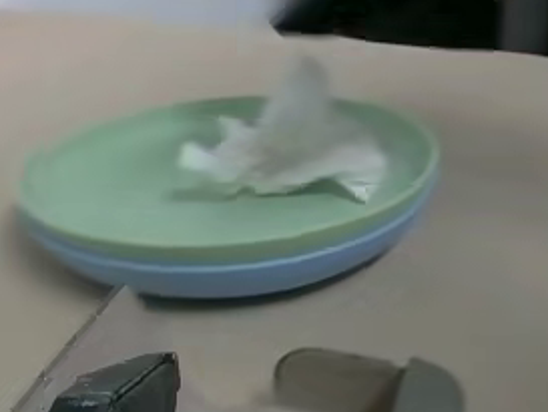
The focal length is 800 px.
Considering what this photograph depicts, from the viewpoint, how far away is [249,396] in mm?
249

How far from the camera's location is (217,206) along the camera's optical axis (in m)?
0.368

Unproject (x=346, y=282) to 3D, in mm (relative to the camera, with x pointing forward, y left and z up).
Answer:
(314, -29, -31)

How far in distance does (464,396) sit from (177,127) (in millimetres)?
257

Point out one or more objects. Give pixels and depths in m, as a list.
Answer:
- light blue plate (231, 274): 0.299 m

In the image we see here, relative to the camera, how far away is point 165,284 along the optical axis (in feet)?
0.996

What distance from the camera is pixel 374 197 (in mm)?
361

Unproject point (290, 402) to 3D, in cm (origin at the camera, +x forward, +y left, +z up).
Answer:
(24.1, -0.5, -6.1)

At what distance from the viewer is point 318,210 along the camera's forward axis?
14.04 inches

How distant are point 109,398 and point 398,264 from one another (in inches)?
10.00

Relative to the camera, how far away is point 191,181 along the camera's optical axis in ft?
1.277

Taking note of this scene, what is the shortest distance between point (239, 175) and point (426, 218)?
9.1 centimetres

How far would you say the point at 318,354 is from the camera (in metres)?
0.250

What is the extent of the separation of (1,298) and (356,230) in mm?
146

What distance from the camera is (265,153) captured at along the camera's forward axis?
1.281ft
